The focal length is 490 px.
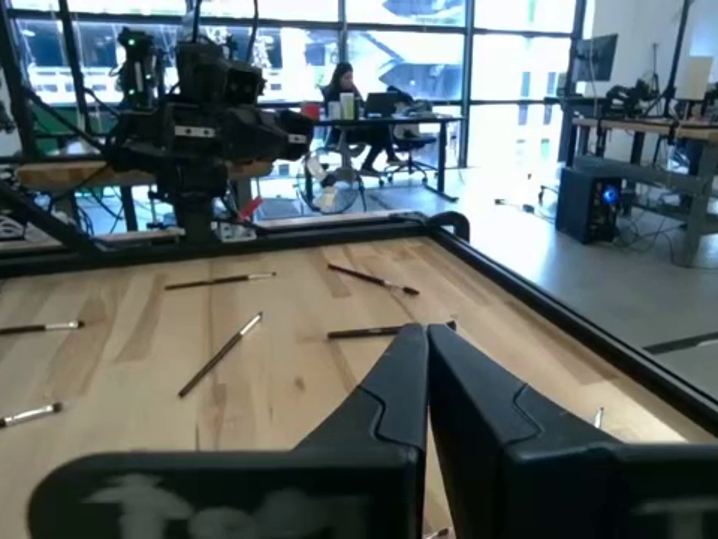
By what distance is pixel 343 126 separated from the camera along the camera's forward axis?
3.842 m

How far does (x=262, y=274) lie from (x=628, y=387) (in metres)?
0.455

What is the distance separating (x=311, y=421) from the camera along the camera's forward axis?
37.6 cm

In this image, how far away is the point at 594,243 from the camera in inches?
130.62

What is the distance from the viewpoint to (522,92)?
4.753 m

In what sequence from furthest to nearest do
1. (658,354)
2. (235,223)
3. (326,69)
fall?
(326,69) > (658,354) > (235,223)

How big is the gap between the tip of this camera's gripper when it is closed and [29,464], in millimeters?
353

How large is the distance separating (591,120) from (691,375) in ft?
7.359

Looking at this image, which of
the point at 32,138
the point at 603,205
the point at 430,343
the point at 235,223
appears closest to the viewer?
the point at 430,343

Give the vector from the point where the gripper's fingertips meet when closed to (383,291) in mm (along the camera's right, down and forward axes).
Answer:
(14, 9, 498)

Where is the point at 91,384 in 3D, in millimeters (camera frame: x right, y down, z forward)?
(-230, 98, 432)

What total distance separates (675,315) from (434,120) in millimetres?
2608

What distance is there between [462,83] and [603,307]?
9.937 ft

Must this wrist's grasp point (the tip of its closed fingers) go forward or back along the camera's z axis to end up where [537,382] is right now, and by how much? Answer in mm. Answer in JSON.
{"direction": "forward", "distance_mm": 304}

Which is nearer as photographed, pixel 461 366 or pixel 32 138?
pixel 461 366

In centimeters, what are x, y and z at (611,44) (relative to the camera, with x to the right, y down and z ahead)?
(194.6, -174.0, 361.7)

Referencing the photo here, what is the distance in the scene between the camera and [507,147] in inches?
192.79

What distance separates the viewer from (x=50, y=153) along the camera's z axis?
1724 millimetres

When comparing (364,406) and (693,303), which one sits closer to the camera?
(364,406)

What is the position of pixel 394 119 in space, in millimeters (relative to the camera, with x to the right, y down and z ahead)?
(294, -1244, 4012)

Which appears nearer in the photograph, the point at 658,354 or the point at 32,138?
the point at 32,138

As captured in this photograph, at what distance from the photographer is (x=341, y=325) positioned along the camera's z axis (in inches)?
20.56

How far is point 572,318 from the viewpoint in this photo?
0.491m

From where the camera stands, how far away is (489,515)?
0.217ft

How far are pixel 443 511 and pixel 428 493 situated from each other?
0.054 feet

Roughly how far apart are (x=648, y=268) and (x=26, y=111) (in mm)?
3183

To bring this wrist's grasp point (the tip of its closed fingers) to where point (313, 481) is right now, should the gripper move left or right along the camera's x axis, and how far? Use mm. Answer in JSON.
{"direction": "left", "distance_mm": 20}
